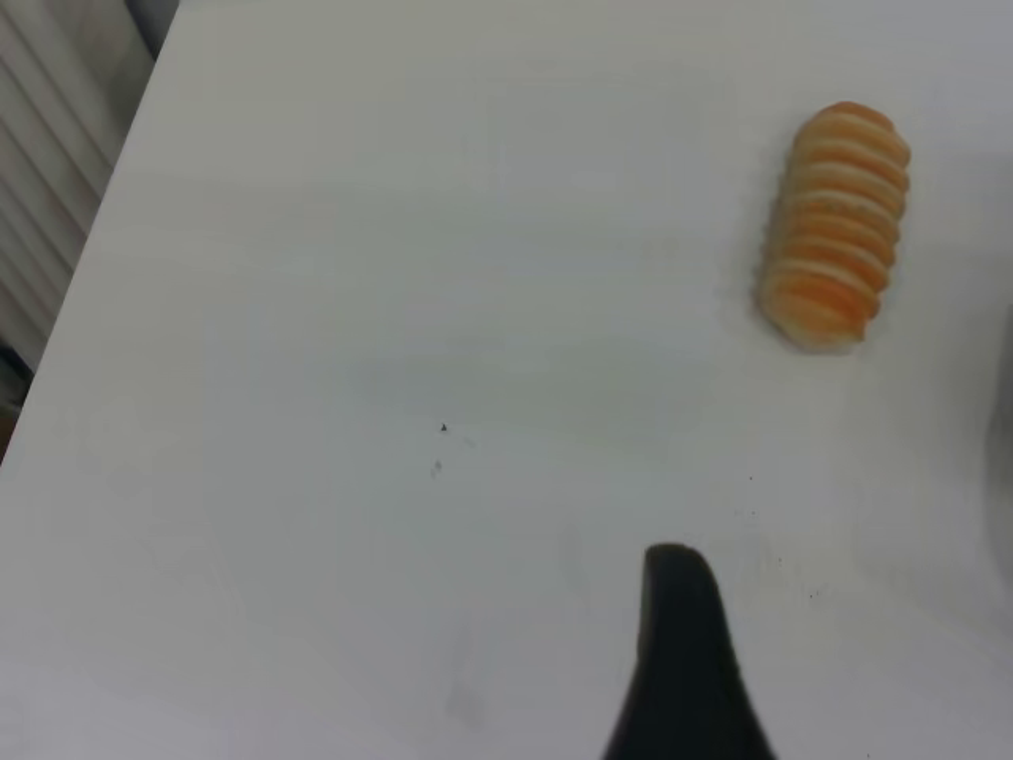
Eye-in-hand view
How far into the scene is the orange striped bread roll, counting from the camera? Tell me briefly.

Its depth is about 49.2 cm.

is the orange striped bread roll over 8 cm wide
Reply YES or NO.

NO

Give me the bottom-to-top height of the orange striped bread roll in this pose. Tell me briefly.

It's 4.0 cm tall.

